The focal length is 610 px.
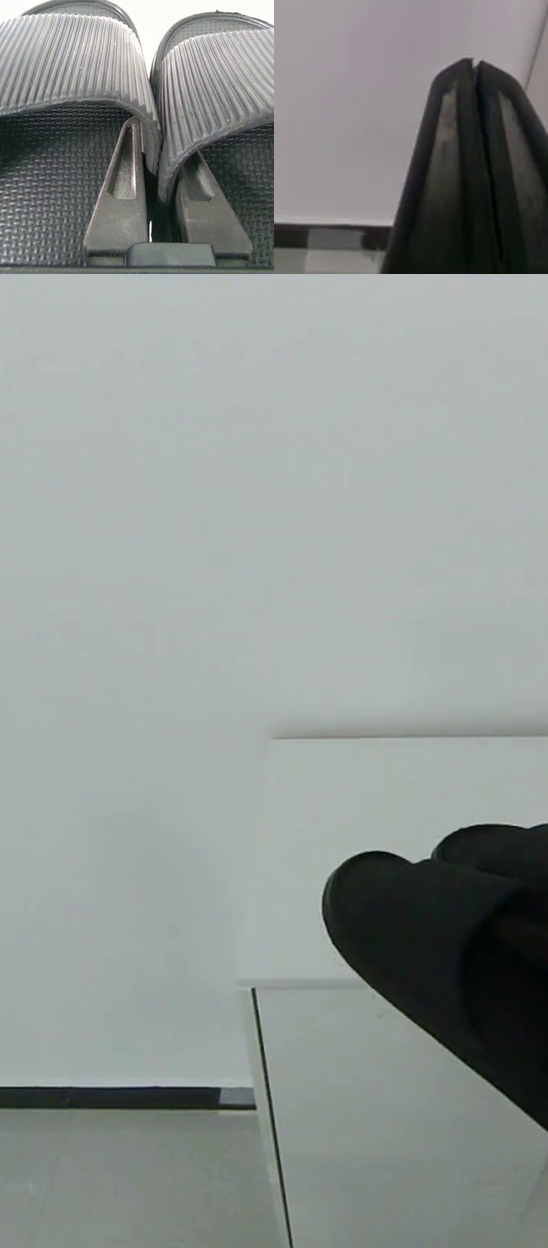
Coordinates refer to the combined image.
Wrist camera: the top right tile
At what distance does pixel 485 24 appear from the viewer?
27.87 inches

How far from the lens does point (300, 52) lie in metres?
0.740

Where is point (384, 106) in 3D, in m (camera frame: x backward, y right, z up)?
(-0.811, -0.036, 0.042)

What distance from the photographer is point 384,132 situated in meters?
0.851

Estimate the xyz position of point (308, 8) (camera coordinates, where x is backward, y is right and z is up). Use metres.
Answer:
(-0.689, -0.117, 0.148)

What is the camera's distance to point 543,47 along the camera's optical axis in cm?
70.8

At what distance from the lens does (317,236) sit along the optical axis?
3.404 feet

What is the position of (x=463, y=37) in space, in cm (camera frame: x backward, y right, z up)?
(-72.2, 6.3, 12.0)

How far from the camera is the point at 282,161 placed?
0.901m

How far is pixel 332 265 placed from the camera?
3.430ft

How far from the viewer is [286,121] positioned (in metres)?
0.833

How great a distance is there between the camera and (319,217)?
1.007 m
